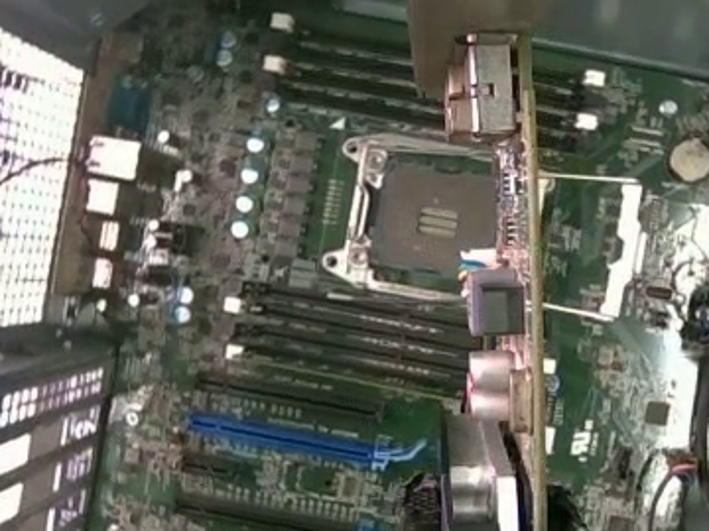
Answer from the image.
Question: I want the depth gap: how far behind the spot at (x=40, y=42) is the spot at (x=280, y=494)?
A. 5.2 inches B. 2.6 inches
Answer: B. 2.6 inches

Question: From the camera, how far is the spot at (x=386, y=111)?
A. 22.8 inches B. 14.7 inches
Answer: B. 14.7 inches

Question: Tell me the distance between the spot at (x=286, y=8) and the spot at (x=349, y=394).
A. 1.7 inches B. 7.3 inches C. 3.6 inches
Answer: B. 7.3 inches

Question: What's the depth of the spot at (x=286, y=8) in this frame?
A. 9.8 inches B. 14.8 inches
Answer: B. 14.8 inches

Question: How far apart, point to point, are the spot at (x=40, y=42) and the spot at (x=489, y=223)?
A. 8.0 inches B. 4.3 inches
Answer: A. 8.0 inches

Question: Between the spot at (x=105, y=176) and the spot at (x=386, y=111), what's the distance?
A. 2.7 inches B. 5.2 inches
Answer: B. 5.2 inches

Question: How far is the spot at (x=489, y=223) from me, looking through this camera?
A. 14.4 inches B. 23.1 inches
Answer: A. 14.4 inches

